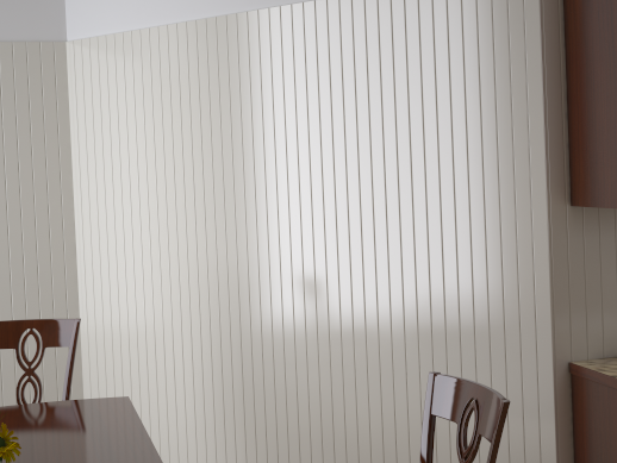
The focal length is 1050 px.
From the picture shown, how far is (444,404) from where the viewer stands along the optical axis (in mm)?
2256

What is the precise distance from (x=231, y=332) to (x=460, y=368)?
989 millimetres

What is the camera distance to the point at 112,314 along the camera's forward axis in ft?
14.1

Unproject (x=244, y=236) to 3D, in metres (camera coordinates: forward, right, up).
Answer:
(3.74, -0.22, -0.02)

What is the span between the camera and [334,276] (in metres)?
3.47

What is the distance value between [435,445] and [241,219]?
1065 mm

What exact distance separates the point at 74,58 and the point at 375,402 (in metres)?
1.94

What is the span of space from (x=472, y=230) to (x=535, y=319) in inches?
12.8

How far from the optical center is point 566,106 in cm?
291

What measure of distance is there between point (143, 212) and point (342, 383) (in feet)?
3.69

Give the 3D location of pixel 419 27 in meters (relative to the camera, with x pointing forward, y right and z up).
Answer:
(3.16, 0.34, 0.62)

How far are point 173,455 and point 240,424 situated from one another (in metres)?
0.41

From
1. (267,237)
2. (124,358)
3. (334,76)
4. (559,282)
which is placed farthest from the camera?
(124,358)

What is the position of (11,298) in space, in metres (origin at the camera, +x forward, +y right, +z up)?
(4.37, -1.19, -0.26)

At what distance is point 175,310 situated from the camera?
158 inches

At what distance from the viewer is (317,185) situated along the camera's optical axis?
3492 millimetres

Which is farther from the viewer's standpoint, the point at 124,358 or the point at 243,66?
the point at 124,358

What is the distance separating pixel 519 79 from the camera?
2937 millimetres

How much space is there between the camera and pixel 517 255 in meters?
2.99

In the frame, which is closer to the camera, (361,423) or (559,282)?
(559,282)

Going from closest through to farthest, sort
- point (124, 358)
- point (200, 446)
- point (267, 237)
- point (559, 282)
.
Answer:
point (559, 282), point (267, 237), point (200, 446), point (124, 358)

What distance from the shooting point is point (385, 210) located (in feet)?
10.8

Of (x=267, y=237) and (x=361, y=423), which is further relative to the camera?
(x=267, y=237)
